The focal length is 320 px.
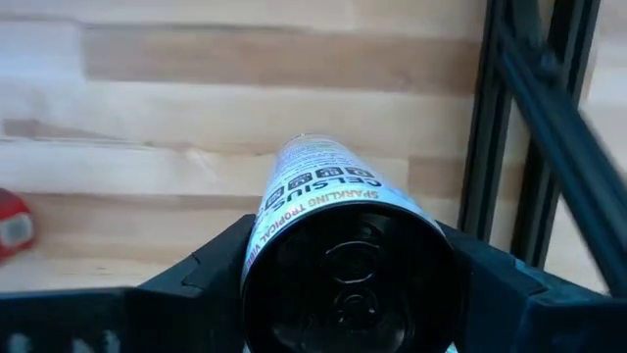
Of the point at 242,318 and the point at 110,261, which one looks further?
the point at 110,261

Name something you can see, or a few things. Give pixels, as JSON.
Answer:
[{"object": "sparkling-water can", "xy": [328, 212]}]

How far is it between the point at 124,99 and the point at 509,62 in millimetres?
282

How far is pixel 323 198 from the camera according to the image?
80 millimetres

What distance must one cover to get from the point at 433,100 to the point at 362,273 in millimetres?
215

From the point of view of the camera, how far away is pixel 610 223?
0.497 ft

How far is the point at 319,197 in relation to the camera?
81mm

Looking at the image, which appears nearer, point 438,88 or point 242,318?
point 242,318

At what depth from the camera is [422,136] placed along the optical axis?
264mm

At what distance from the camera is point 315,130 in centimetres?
25.7

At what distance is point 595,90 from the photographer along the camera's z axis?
0.27 m

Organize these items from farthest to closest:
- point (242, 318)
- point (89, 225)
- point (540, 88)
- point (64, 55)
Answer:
point (89, 225), point (64, 55), point (540, 88), point (242, 318)

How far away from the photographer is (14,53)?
230 millimetres

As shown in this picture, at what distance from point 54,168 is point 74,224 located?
1.88 inches

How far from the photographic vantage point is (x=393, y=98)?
25.6 cm

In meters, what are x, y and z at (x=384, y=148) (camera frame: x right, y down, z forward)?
(0.054, -0.023, 0.264)

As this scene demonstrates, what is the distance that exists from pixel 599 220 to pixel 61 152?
355mm

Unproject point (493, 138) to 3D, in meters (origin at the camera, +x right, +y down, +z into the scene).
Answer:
(0.137, -0.030, 0.251)
